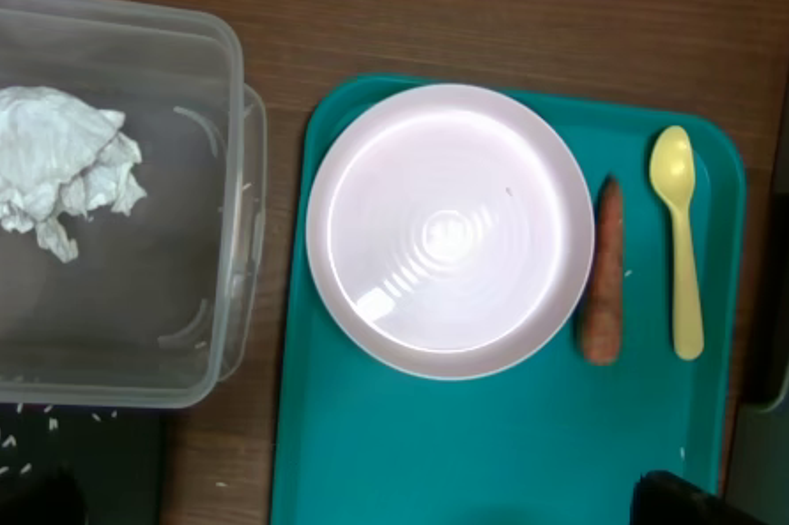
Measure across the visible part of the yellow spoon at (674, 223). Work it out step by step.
Real size ≈ 15.8 cm
Edges: (669, 128), (682, 357)
Size in the image = √((682 - 669)² + (357 - 128)²) = 229 px
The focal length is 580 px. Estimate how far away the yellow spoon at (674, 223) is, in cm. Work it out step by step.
Distance = focal length · real size / size in the image = 580 · 15.8 / 229 = 40.0 cm
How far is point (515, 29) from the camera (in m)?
0.389
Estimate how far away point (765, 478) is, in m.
0.385
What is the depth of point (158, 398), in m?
0.268
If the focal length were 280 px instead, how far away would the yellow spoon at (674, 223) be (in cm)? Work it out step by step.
Distance = focal length · real size / size in the image = 280 · 15.8 / 229 = 19.3 cm
